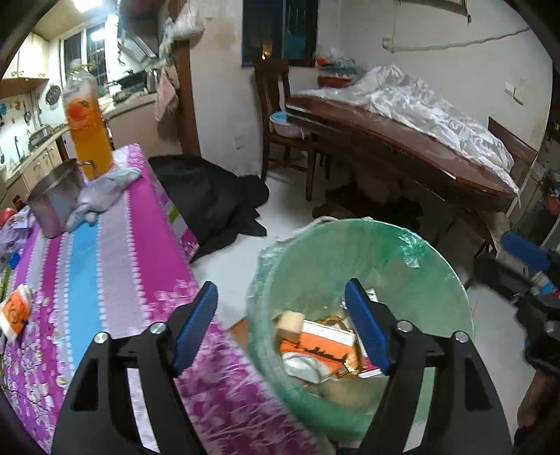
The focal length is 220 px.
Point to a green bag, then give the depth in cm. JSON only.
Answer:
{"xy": [413, 266], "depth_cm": 24.9}

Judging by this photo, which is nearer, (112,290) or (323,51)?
(112,290)

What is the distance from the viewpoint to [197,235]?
107.2cm

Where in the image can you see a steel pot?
[53,201]

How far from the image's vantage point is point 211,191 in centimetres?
120.2

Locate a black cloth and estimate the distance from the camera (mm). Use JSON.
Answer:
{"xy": [214, 203], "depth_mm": 1171}

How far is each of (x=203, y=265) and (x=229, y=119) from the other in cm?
97.2

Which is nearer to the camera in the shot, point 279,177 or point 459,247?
point 459,247

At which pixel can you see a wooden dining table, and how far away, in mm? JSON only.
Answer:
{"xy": [403, 151], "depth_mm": 445}

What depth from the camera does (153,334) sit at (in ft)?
0.209

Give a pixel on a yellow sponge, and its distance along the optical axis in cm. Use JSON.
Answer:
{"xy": [291, 321], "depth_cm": 24.4}

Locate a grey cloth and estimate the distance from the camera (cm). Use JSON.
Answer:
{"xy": [102, 196], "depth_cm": 25.4}

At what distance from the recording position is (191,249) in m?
0.763

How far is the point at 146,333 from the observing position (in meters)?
0.064

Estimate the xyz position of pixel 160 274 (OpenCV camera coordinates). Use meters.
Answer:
(-0.129, 0.046, 0.197)

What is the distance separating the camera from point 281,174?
174.6cm

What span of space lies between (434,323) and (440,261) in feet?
0.265

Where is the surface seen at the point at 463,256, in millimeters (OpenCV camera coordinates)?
(1300, 179, 1118)

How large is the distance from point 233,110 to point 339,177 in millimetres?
1000

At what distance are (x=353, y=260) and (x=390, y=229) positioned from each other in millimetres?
68

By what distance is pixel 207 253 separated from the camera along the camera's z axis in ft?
3.764

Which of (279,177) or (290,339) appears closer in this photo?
(290,339)

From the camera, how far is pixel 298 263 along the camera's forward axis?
9.74 inches
